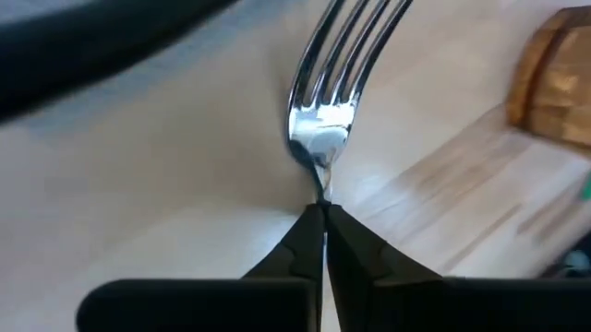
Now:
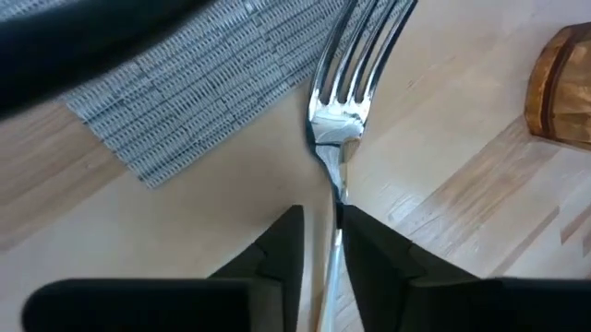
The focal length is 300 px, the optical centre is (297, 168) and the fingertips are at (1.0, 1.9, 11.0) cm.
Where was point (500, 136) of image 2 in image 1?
[476, 123]
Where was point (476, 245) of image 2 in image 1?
[436, 234]
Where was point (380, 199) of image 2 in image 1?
[343, 177]
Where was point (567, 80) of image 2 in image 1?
[553, 68]
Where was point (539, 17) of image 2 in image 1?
out of view
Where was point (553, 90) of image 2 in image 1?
[540, 79]
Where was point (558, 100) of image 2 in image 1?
[542, 89]
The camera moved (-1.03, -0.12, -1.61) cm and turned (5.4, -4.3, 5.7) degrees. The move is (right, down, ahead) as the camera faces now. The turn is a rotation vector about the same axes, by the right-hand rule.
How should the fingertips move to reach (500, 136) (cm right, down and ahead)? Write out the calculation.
In image 1: (476, 123)
Lens distortion: small
Without the rotation = (476, 123) rotated by (-5.4, 4.3, -5.7) degrees = (501, 131)
Shift in y = 131 - 136 = -5 px, too small to triangulate
Depth by eye ≈ 16.0 cm
Right of the camera = (x - centre x) * depth / focal length = (500 - 297) * 16.0 / 300 = 10.8 cm
Down from the camera = (y - centre y) * depth / focal length = (136 - 168) * 16.0 / 300 = -1.7 cm
Offset = (right, down, depth) - fingertips = (10.8, -1.7, 16.0) - (1.0, 1.9, 11.0) = (9.8, -3.6, 5.0) cm
Between the fingers? no
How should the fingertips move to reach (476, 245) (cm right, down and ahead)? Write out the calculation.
In image 1: (436, 234)
Lens distortion: small
Without the rotation = (436, 234) rotated by (-5.4, 4.3, -5.7) degrees = (476, 251)
Shift in y = 251 - 245 = 6 px, too small to triangulate
Depth by eye ≈ 18.0 cm
Right of the camera ≈ 10.9 cm
Down from the camera ≈ 4.7 cm
Offset = (right, down, depth) - fingertips = (10.9, 4.7, 18.0) - (1.0, 1.9, 11.0) = (9.9, 2.8, 7.0) cm
Between the fingers? no
